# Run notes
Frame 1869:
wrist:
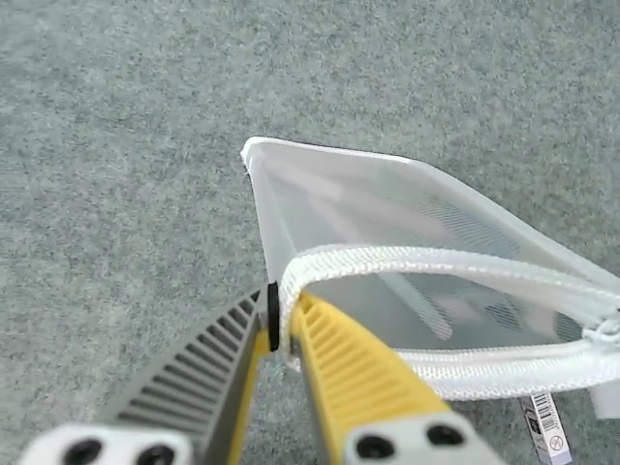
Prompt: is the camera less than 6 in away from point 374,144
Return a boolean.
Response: False

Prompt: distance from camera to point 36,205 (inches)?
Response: That's 11.0 in.

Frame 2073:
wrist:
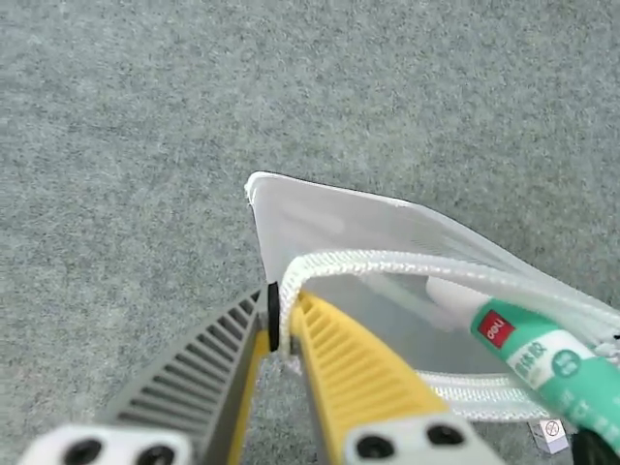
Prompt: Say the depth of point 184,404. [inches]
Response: About 3.4 in from the camera.

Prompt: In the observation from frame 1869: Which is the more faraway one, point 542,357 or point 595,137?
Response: Looks like point 595,137.

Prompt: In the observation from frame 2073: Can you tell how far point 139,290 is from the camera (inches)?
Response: Around 11.5 in.

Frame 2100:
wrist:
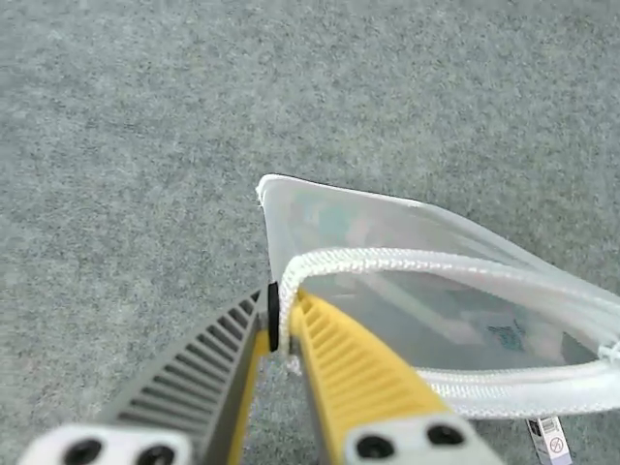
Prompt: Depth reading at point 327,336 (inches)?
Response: Estimated at 4.5 in.

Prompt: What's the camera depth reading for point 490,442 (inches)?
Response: I'd estimate 12.8 in.

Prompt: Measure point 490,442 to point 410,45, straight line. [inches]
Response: Looks like 12.2 in.

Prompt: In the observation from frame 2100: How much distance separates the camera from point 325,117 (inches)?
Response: About 13.1 in from the camera.

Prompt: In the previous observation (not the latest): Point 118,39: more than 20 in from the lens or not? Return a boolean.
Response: False

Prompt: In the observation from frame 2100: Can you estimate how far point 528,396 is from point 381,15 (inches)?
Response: Best guess: 12.1 in.

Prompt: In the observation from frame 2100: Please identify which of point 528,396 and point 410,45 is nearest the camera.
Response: Point 528,396, it seems.

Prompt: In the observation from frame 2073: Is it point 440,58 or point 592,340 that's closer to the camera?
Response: Point 592,340, I think.

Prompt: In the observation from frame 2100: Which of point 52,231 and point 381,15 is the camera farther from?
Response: I think point 381,15.

